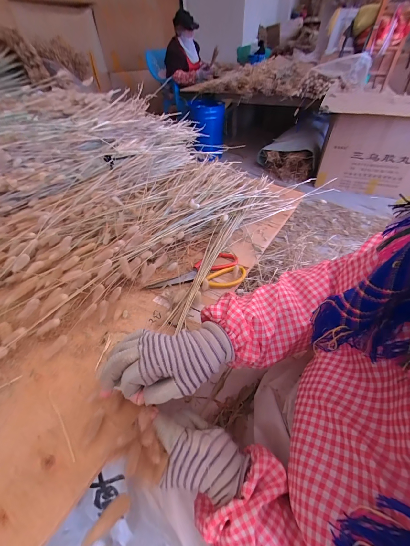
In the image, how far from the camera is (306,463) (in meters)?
0.225

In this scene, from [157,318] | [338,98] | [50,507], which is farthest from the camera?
[338,98]

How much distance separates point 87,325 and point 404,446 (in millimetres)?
413

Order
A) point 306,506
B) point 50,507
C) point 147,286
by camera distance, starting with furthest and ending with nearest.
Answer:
point 147,286
point 50,507
point 306,506

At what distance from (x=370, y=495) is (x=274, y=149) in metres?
2.827

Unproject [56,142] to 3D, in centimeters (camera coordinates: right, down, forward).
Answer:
(-39.7, -34.9, 64.5)

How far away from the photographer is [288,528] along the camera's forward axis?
23.3 centimetres

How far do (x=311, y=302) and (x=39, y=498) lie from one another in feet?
1.248

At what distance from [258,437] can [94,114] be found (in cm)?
99.2

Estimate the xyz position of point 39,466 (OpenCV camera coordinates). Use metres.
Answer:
(-0.187, 0.219, 0.272)

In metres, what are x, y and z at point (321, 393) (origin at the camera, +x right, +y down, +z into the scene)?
(0.126, 0.131, 0.260)

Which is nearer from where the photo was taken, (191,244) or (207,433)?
(207,433)

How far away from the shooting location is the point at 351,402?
239mm

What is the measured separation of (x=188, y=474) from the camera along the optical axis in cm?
25.9

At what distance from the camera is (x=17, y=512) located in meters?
0.246

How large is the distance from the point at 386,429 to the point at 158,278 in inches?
15.49

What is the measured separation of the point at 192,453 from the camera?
10.32 inches

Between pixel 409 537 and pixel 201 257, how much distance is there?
46.4 cm

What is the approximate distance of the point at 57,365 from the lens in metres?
0.360

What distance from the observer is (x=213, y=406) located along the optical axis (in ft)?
1.305

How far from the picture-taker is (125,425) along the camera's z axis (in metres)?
0.302

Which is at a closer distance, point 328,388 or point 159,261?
point 328,388

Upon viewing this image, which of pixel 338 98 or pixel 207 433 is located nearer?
pixel 207 433
